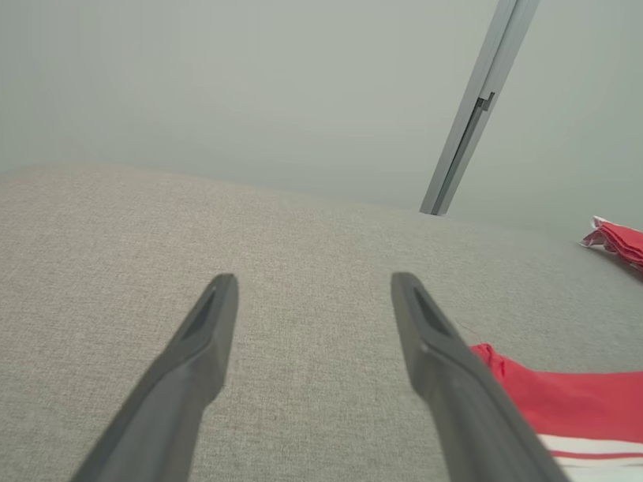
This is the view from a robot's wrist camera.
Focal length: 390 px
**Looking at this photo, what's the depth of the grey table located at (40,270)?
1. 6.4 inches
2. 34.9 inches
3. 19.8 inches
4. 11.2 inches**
4

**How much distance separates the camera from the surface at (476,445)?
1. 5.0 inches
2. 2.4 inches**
2

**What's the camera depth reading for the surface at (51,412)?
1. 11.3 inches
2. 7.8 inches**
2

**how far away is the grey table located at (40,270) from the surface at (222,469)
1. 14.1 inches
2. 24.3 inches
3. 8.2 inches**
3

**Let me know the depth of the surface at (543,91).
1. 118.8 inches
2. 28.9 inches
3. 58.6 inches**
2

